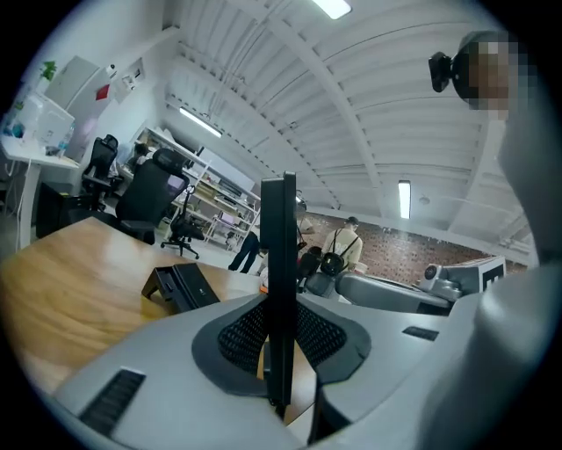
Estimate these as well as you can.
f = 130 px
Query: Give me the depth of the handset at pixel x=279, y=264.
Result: Approximately 0.09 m.
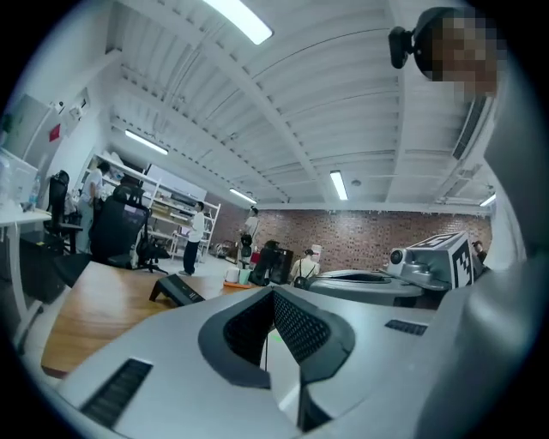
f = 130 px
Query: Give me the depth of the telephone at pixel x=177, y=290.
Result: Approximately 0.36 m.
